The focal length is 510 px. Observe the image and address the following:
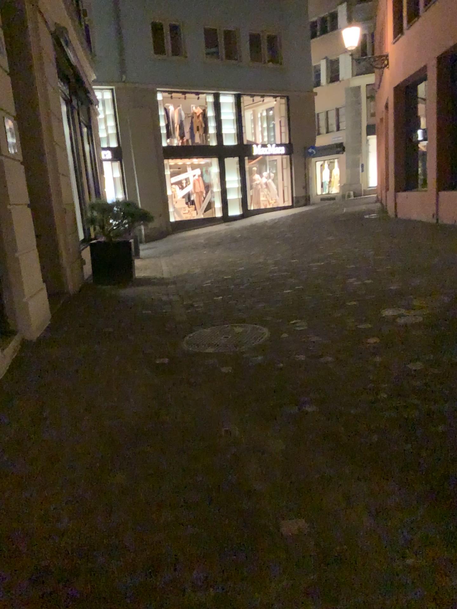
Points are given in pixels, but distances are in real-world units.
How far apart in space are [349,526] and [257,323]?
2493 millimetres

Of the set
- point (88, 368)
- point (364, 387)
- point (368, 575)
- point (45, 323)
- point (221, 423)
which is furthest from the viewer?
point (45, 323)

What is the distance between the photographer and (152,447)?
238 centimetres

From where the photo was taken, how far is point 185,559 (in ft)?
5.52

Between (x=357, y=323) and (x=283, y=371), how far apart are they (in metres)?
0.93

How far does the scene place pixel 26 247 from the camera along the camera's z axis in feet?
13.6

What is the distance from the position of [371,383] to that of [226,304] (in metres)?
2.27

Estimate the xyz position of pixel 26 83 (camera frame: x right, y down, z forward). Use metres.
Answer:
(-1.72, -1.84, 4.32)

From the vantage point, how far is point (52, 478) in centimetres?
215

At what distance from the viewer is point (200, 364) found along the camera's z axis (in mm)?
3418

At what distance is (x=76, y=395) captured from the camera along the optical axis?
298cm

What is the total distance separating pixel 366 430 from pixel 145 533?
42.7 inches

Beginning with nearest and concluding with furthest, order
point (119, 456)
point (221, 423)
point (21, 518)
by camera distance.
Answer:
point (21, 518) < point (119, 456) < point (221, 423)

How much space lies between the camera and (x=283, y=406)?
2.67 m

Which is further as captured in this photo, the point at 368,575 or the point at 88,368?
the point at 88,368

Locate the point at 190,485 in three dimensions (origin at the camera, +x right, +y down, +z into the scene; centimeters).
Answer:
(-15, 77, 208)

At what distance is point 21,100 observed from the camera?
4.22 m

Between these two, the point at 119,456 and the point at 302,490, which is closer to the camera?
the point at 302,490

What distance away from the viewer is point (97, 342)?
3.94 meters

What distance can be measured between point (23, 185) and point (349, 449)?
11.1ft

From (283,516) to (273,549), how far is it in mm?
167

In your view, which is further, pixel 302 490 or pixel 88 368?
pixel 88 368

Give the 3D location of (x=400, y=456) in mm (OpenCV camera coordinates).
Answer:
(713, 657, 2088)
